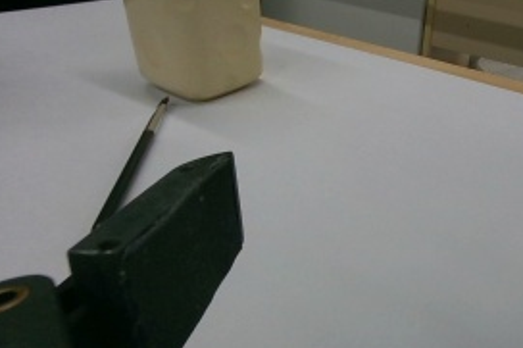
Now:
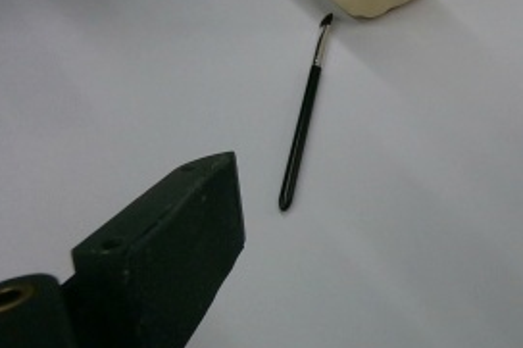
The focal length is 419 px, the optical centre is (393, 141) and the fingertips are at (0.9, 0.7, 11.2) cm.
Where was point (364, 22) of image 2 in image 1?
[201, 103]
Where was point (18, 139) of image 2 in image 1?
out of view
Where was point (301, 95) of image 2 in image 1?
[129, 154]
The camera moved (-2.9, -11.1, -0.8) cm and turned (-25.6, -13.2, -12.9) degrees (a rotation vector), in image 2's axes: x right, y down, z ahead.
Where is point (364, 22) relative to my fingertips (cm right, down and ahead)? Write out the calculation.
Match in image 1: (201, 103)
Lens distortion: small
Without the rotation = (201, 103) rotated by (25.6, 13.2, 12.9) degrees = (323, -134)
Disparity in y = -134 − 22 = -156 px
Pixels from centre = -134 − 141 = -275 px
Depth = (focal length × move down − pixels from centre × move ahead) ÷ disparity = (419 × (-11.1) − (-275) × (-0.8)) ÷ (-156) = (-4650.9 − 220) ÷ (-156) = -4870.9 ÷ (-156) = 31.2 cm
Right of the camera = (x − centre x) × depth ÷ focal length = (364 − 393) × 31.2 ÷ 419 = -2.2 cm
Down from the camera = (y − centre y) × depth ÷ focal length = (22 − 141) × 31.2 ÷ 419 = -8.9 cm
From the fingertips = (right, down, depth) − fingertips = (-2.2, -8.9, 31.2) − (0.9, 0.7, 11.2) = (-3.1, -9.6, 20.0) cm
Between the fingers? no
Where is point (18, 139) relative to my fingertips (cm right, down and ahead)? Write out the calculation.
Match in image 1: out of view, so can't triangulate
Depth ≈ 23.3 cm
Right of the camera ≈ -21.1 cm
Down from the camera ≈ -0.1 cm
From the fingertips = (right, down, depth) − fingertips = (-21.1, -0.1, 23.3) − (0.9, 0.7, 11.2) = (-22.0, -0.8, 12.1) cm
Between the fingers? no
